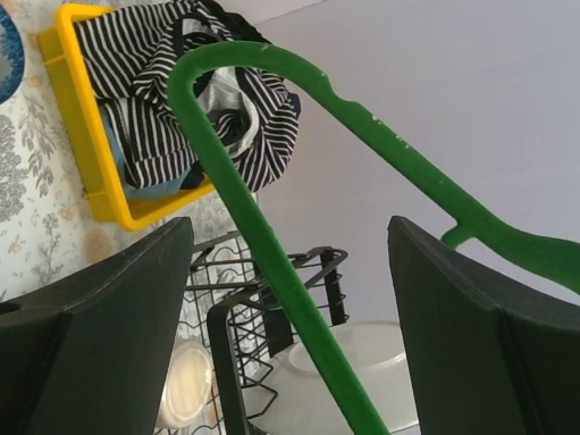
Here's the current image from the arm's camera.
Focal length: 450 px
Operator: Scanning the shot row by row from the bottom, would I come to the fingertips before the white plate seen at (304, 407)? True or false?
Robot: false
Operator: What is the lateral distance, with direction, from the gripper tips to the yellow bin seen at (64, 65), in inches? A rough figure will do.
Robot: 9 inches to the left
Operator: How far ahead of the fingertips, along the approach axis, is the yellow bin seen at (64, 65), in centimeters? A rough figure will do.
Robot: about 30 centimeters
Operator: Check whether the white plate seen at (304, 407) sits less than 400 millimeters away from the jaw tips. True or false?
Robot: true
